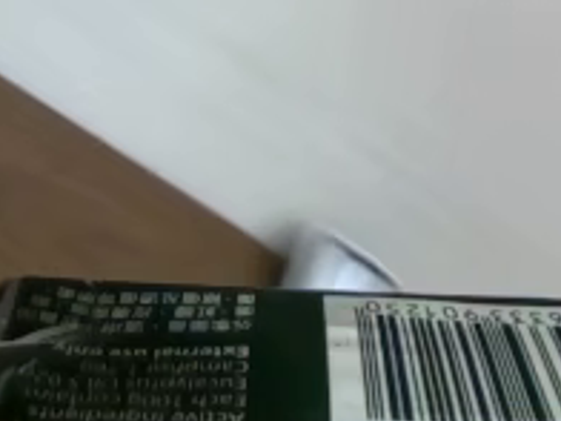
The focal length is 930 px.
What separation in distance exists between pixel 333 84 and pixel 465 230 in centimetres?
18.0

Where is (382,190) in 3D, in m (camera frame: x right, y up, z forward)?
(0.083, 0.017, 0.755)

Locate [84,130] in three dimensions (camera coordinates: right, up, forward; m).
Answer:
(-0.155, 0.065, 0.740)

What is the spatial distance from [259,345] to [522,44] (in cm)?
60.5

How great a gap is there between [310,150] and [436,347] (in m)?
0.66

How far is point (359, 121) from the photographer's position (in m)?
0.71

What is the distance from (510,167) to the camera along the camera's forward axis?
72.0 centimetres

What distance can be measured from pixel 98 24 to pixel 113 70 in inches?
1.64

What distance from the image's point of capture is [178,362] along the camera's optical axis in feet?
0.24

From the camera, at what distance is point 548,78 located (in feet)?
2.16

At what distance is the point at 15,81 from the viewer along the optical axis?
2.381ft

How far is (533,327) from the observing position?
8.0 centimetres

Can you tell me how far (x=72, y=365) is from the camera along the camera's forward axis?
0.245 feet

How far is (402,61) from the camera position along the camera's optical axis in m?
0.67

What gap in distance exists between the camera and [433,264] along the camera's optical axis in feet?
2.65

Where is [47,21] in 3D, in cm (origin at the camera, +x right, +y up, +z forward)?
(-17.3, 14.1, 68.4)

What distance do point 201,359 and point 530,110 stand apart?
641 mm
